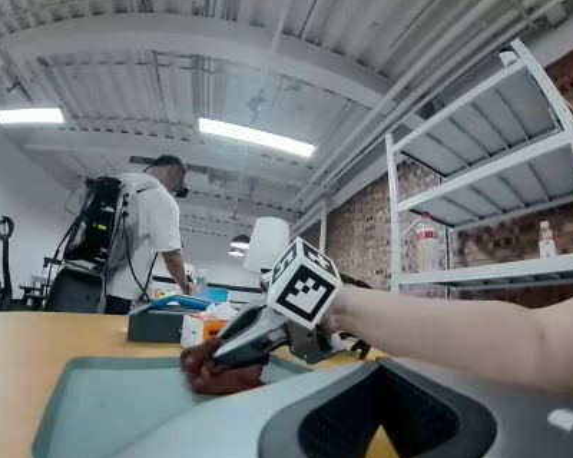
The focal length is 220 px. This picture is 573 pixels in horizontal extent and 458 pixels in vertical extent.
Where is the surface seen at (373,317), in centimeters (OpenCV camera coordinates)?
(10.4, 10.5, 23.4)

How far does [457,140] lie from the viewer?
108.4 centimetres

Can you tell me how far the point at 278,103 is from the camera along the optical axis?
2.369m

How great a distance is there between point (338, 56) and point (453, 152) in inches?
50.30

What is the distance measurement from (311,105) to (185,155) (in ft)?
6.395

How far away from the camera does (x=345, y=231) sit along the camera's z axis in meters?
3.027

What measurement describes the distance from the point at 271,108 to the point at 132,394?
2.778 metres

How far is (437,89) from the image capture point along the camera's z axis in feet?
4.965

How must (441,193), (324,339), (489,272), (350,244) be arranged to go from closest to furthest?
1. (324,339)
2. (489,272)
3. (441,193)
4. (350,244)

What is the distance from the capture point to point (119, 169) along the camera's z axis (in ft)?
11.725

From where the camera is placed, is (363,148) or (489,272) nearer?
(489,272)

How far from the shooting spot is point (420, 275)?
90.1 cm

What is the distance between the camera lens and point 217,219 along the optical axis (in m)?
4.464

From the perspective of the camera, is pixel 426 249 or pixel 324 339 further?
pixel 426 249

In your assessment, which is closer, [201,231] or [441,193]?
[441,193]

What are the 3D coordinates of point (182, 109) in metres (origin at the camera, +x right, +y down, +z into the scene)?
(-1.327, -1.557, 2.520)

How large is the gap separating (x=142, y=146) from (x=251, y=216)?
2.369m

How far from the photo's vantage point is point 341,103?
88.56 inches

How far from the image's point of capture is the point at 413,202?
41.83 inches

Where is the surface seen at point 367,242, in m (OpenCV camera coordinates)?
(0.980, 0.153, 2.514)

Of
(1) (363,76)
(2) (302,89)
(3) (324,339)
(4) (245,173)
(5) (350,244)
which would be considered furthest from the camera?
(4) (245,173)

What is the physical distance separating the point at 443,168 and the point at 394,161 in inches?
18.25

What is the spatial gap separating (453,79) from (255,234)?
2.097 metres
